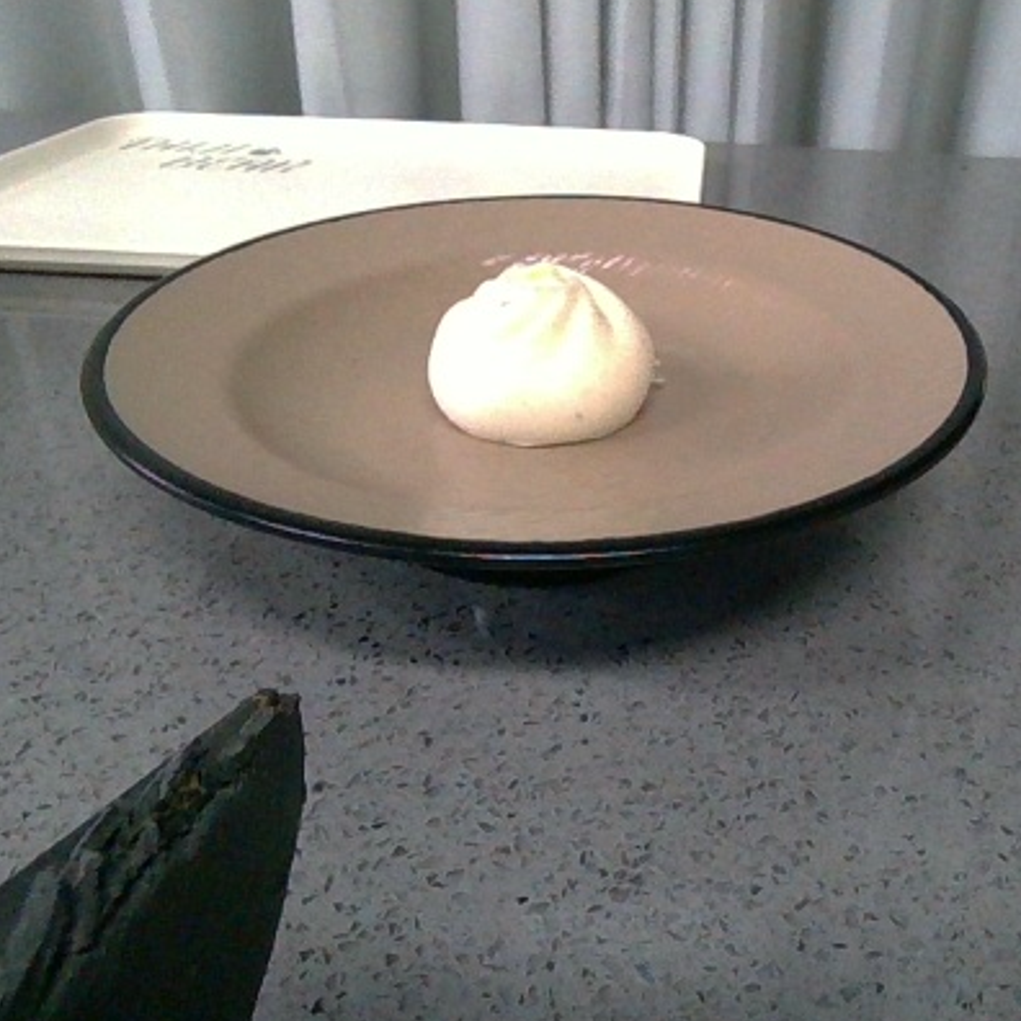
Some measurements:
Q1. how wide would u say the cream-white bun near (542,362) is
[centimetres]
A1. 5.7 cm

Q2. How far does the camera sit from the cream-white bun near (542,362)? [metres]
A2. About 0.247 m from the camera.

